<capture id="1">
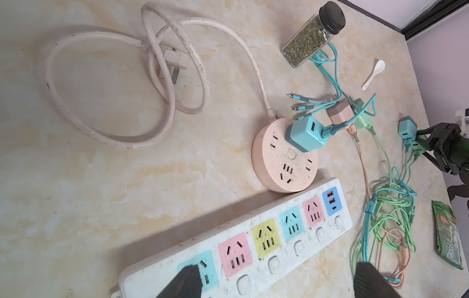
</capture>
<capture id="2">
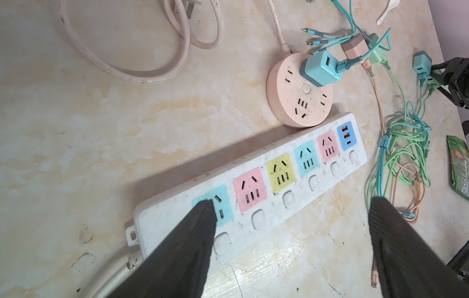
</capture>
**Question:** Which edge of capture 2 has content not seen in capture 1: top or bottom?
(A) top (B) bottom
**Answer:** B

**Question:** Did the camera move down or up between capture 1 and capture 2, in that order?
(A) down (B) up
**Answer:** A

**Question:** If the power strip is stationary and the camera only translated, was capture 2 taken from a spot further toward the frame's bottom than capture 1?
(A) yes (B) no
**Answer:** A

